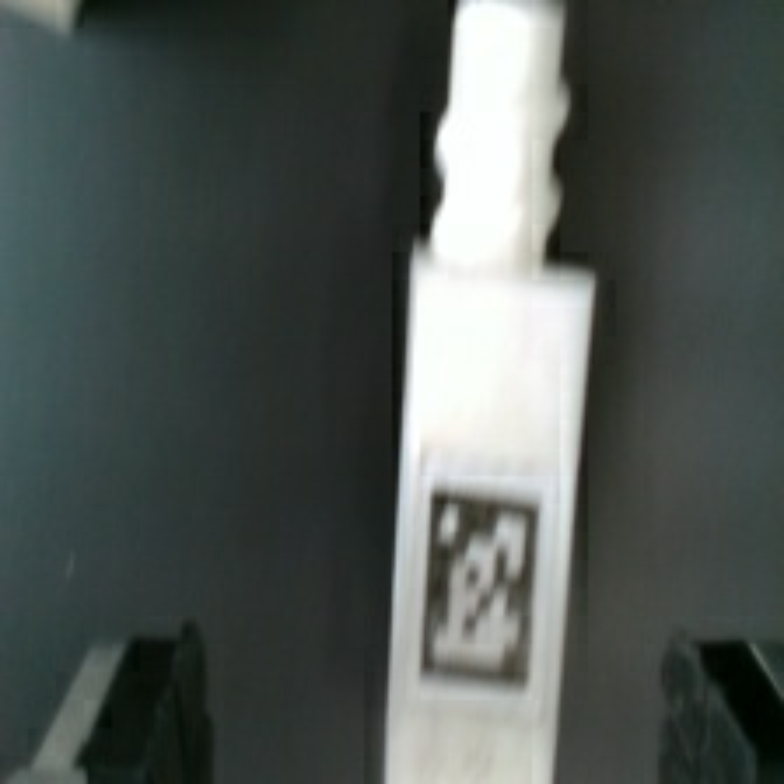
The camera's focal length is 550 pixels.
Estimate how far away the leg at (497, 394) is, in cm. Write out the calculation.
Physical size ~ 3.1 cm
Endpoints: (408, 389), (583, 399)
Size in pixels = sqrt((583 - 408)**2 + (399 - 389)**2) = 175 px
Depth = focal length * physical size / size in pixels = 550 * 3.1 / 175 = 9.7 cm
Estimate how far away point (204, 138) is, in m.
0.121
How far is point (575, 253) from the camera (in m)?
0.124
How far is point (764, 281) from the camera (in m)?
0.125
